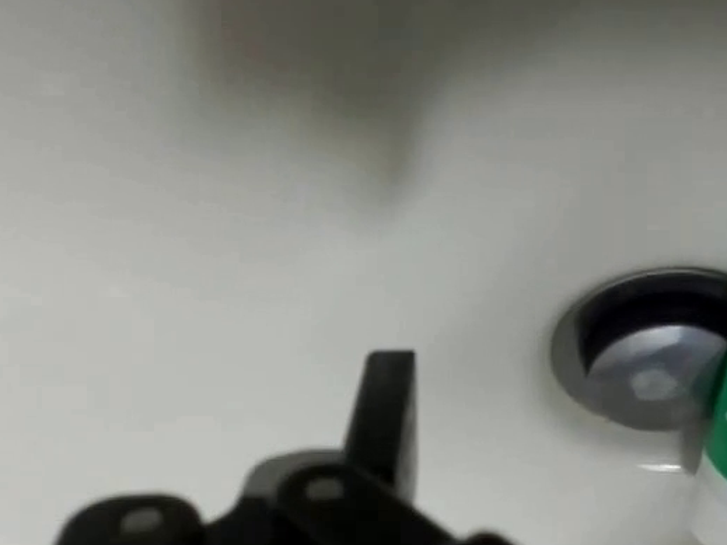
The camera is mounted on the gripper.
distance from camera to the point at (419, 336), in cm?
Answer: 21.6 cm.
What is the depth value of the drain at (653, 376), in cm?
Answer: 21.7 cm.
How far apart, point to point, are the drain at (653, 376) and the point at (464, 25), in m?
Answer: 0.094 m.
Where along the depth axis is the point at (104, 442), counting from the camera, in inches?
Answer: 9.7 in.
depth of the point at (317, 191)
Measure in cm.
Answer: 19.2 cm.
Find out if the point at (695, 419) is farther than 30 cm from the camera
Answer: No.
